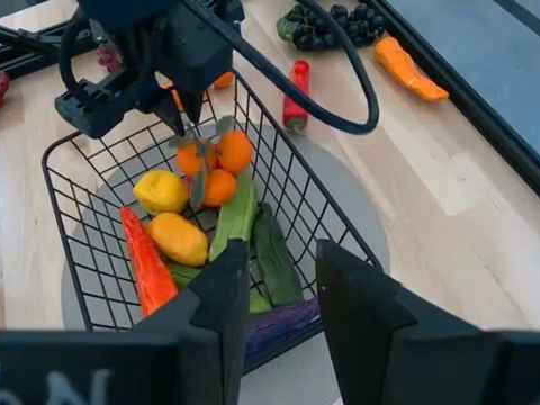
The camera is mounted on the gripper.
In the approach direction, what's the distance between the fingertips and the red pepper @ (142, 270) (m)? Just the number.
0.216
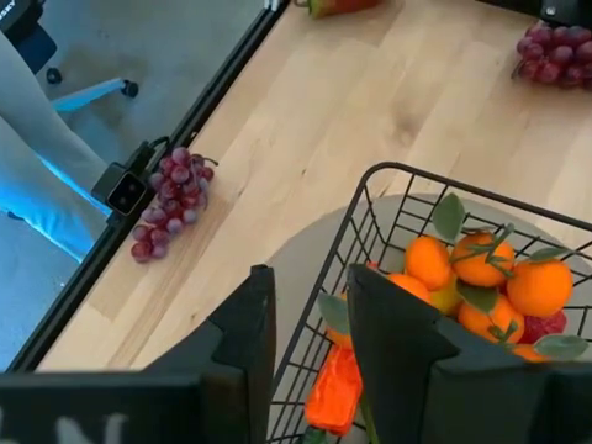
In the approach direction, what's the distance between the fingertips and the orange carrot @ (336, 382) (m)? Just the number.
0.153
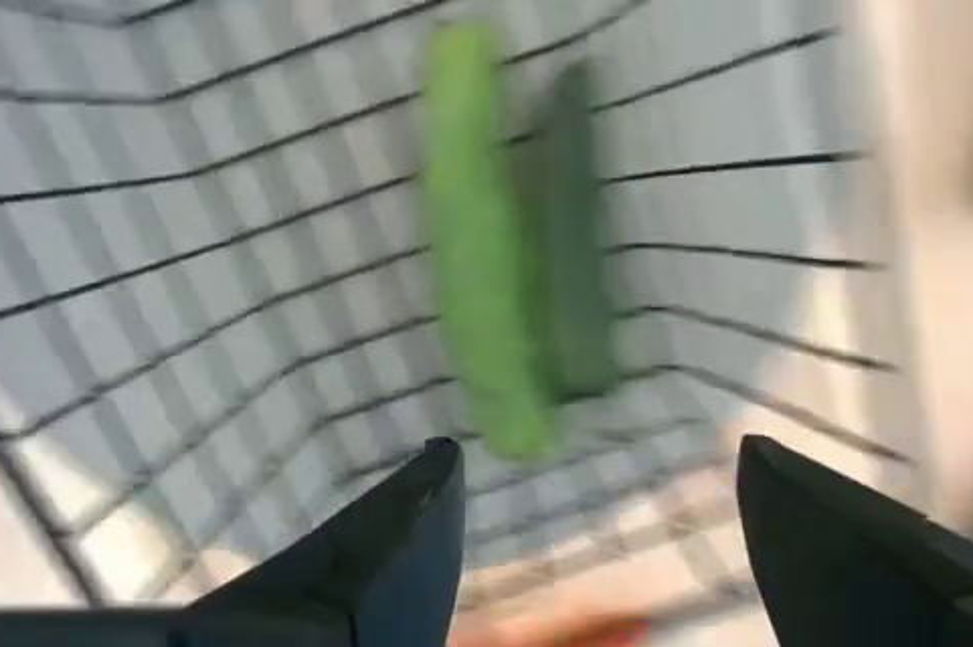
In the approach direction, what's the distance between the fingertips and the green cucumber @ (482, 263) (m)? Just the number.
0.132
